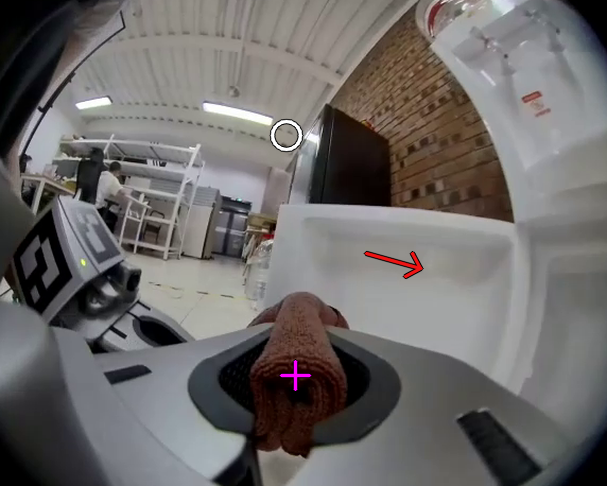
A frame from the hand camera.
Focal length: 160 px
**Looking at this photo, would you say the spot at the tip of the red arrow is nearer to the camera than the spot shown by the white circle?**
Yes

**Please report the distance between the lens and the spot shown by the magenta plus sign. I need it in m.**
0.054 m

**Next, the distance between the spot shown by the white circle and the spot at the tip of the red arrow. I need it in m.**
3.831 m

